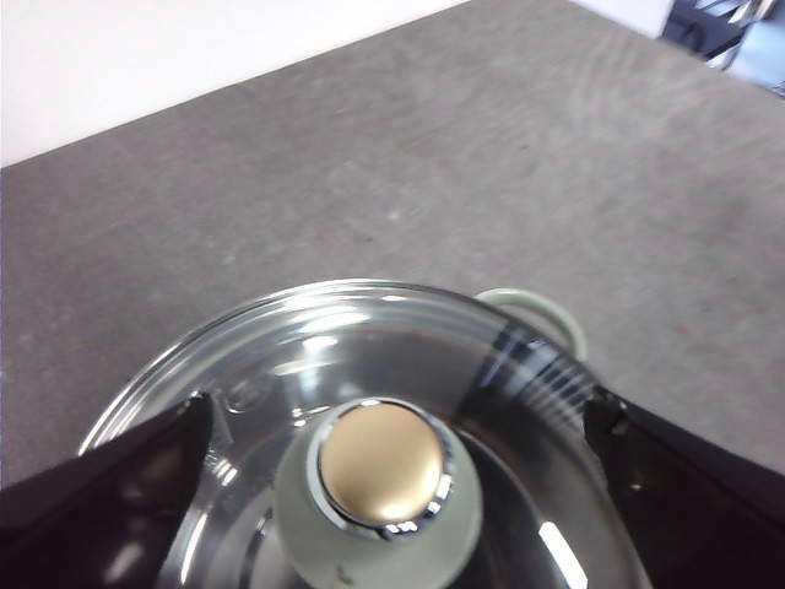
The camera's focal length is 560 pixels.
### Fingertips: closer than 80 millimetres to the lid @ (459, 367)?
nope

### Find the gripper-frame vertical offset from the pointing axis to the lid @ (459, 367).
down by 64 millimetres

